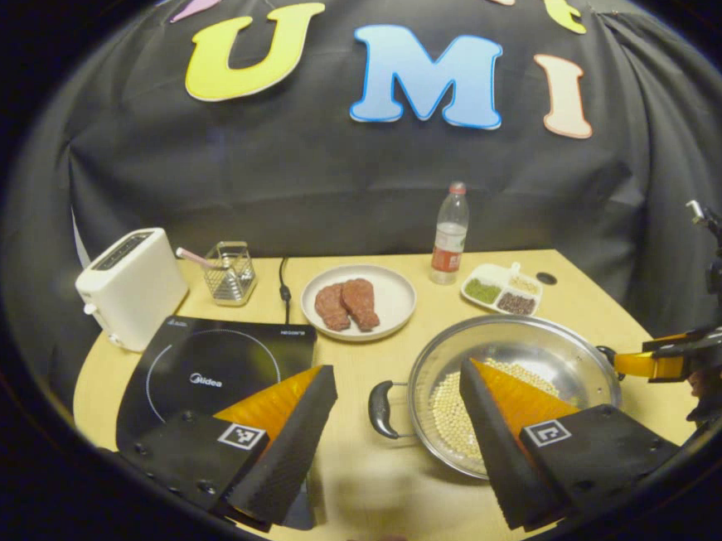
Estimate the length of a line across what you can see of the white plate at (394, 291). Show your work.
Real span ≈ 20.8 cm
Opposite edges: (300, 302), (415, 302)
Span in pixels = 415 - 300 = 115 px
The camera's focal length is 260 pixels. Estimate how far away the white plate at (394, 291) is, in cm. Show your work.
Distance from the camera = focal length × real span / span in pixels = 260 × 20.8 / 115 = 47.0 cm
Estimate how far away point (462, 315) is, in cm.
45.6
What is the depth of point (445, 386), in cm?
29.4
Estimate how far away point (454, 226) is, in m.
0.487
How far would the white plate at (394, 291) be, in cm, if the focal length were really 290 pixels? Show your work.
Distance from the camera = focal length × real span / span in pixels = 290 × 20.8 / 115 = 52.5 cm
